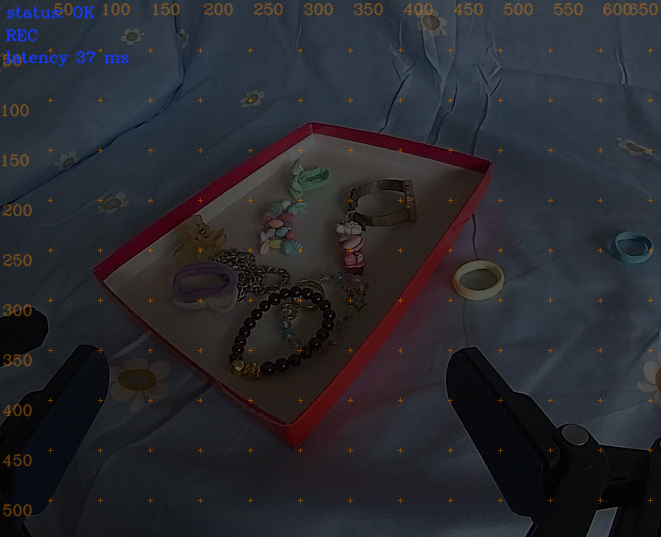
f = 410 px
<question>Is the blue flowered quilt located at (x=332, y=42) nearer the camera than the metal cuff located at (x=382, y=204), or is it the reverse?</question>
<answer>The metal cuff.</answer>
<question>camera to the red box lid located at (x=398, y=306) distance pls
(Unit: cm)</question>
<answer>23.2 centimeters.</answer>
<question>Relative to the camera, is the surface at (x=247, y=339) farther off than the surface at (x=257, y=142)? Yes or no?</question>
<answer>No.</answer>
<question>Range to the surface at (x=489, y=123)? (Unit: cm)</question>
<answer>43.8 centimeters.</answer>
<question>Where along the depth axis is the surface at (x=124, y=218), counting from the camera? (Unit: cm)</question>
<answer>42.8 centimeters.</answer>
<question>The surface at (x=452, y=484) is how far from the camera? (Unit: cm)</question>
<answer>15.9 centimeters.</answer>
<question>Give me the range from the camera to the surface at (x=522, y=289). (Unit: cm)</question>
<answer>25.4 centimeters.</answer>
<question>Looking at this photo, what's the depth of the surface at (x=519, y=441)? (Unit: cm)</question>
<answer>7.4 centimeters.</answer>
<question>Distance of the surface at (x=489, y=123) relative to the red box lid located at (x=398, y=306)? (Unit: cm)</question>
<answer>32.0 centimeters.</answer>
